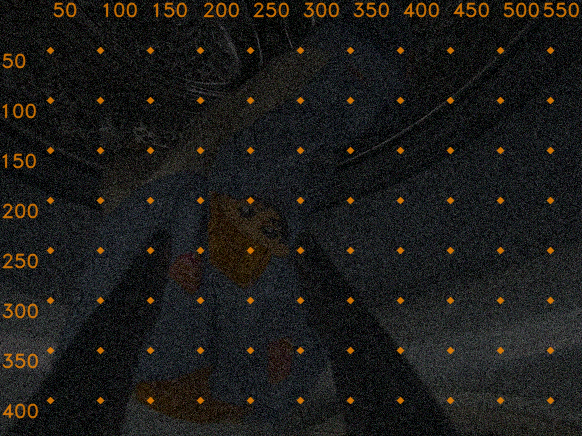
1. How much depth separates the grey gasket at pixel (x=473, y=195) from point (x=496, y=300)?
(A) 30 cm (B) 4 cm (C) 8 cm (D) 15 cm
(B)
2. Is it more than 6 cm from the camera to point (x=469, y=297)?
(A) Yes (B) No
(A)
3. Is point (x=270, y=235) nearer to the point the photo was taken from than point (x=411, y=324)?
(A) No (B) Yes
(B)
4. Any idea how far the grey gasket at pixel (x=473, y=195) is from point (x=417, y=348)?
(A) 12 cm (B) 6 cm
(A)
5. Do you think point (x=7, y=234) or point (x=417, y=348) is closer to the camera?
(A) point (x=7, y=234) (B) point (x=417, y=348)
(A)
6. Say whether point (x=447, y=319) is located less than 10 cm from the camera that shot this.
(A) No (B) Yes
(A)
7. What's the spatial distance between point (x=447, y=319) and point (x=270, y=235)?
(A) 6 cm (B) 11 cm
(B)
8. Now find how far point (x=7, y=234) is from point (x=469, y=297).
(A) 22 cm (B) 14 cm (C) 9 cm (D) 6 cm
(A)
